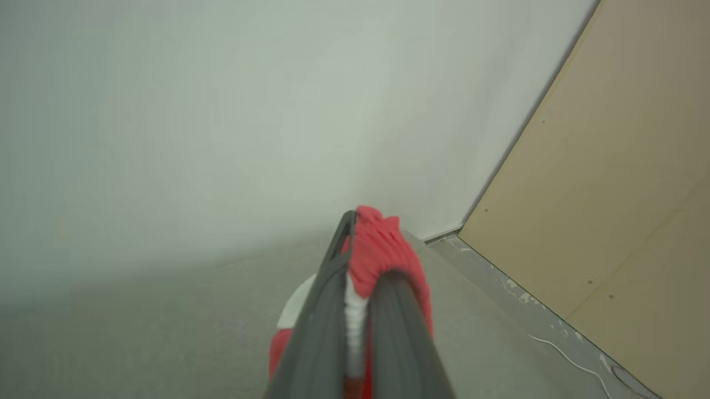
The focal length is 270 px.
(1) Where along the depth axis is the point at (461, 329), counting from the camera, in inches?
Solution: 19.8 inches
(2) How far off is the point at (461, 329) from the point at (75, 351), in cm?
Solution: 55.7 centimeters
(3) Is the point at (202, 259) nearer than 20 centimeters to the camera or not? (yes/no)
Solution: no
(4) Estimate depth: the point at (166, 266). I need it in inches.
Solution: 19.4 inches
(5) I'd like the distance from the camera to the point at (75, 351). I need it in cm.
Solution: 26.9 centimeters
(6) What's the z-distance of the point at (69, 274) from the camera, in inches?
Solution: 15.4 inches
